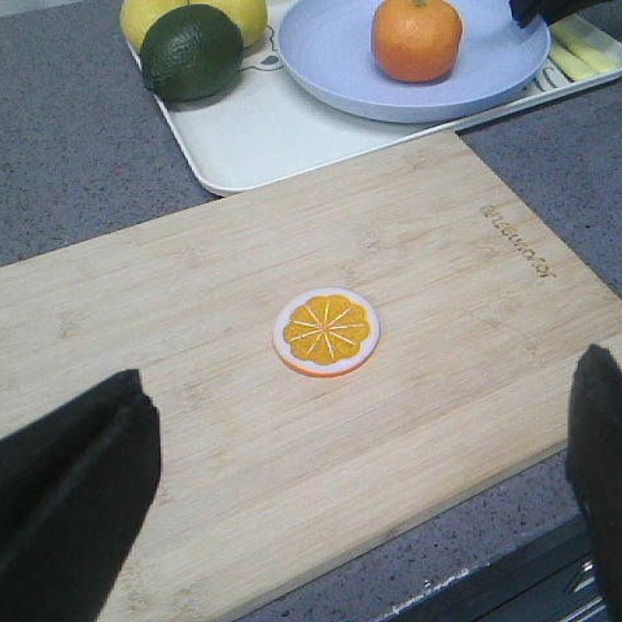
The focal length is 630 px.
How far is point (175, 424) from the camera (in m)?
0.309
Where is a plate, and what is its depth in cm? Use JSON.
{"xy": [324, 33], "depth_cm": 59.1}
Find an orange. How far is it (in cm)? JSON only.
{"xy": [417, 33], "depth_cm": 48.5}
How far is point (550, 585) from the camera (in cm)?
31.1
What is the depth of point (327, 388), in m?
0.323
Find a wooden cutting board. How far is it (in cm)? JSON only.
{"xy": [293, 472], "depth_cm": 29.4}
